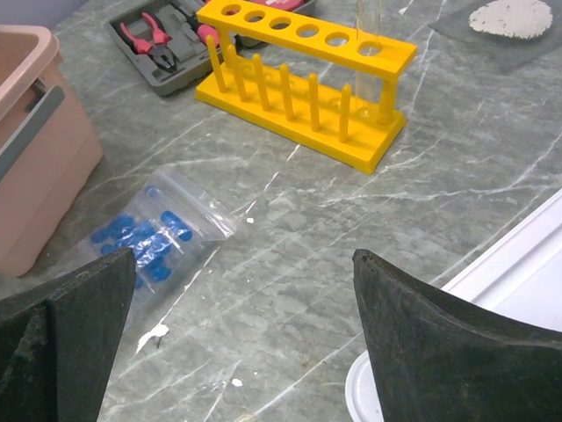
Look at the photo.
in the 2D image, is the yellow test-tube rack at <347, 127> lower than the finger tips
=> no
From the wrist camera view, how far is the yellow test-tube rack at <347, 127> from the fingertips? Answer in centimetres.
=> 25.0 cm
